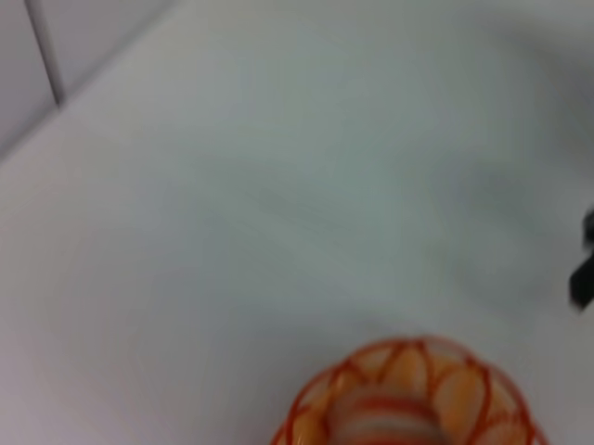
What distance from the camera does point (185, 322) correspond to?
12.78 inches

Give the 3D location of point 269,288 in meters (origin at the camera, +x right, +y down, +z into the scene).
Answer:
(-0.013, 0.039, 0.344)

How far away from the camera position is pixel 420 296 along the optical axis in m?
0.352

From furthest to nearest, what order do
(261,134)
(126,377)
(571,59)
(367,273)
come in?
(571,59) → (261,134) → (367,273) → (126,377)

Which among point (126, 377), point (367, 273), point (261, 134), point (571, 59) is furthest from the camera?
point (571, 59)

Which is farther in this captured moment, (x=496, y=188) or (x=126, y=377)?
(x=496, y=188)

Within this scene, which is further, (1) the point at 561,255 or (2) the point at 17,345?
(1) the point at 561,255

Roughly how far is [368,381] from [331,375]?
0.021m

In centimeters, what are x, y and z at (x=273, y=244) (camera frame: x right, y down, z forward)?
(-1.1, 1.2, 36.2)

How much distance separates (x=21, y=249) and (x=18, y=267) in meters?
0.012

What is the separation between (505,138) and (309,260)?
0.654 ft

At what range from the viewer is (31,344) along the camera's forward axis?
307 mm

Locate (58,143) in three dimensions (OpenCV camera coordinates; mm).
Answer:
(-158, -56, 389)

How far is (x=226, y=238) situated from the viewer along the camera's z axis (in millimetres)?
361

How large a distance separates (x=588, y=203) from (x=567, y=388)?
0.496 ft

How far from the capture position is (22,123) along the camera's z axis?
36.2cm

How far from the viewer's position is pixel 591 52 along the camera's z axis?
1.717ft

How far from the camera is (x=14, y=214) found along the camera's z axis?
35.2 centimetres

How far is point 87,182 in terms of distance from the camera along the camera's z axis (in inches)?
14.69

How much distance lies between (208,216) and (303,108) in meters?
0.126

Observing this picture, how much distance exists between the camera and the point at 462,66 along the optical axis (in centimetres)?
49.0

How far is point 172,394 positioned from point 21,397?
7.5cm

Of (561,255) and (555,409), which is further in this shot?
(561,255)
